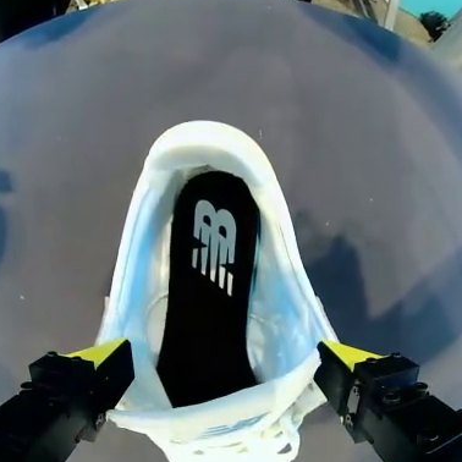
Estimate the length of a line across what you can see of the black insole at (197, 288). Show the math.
Physical size ≈ 5.3 cm
Endpoints: (169, 288), (249, 289)
Size in the image = √((249 - 169)² + (289 - 288)²) = 80 px
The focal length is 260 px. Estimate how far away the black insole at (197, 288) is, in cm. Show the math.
Depth = focal length × physical size / size in the image = 260 × 5.3 / 80 = 17.2 cm
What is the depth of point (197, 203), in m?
0.165
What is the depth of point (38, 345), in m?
0.201
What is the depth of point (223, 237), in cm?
16.4
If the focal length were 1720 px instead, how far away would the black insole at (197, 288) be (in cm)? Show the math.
Depth = focal length × physical size / size in the image = 1720 × 5.3 / 80 = 114.0 cm
